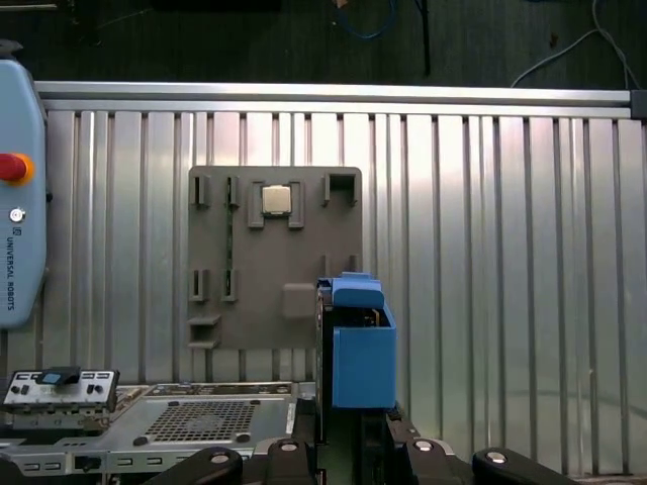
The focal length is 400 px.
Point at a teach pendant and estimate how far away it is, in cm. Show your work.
Pixel: (20, 193)
Edges: (23, 67), (23, 323)
Span in pixels = 323 - 67 = 256 px
Physical span ≈ 28.4 cm
Distance from the camera = focal length · physical span / span in pixels = 400 · 28.4 / 256 = 44.4 cm
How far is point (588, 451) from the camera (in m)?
0.494
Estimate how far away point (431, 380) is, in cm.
48.7
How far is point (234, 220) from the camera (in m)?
0.471
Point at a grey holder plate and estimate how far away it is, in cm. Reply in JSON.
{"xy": [274, 253], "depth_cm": 47.3}
